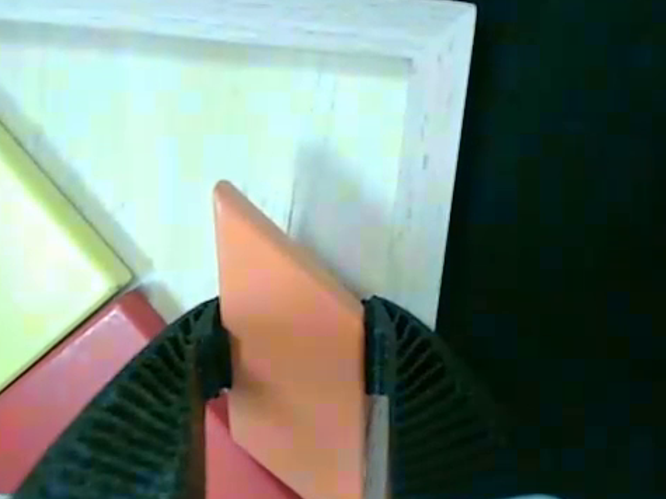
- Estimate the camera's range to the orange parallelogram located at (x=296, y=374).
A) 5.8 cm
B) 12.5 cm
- B
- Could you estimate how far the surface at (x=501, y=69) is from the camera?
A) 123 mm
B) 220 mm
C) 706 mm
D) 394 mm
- A
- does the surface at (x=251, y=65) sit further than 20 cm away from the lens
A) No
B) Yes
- A
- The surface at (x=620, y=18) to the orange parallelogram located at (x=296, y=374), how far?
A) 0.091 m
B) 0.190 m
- A
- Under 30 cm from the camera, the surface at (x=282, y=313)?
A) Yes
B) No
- A
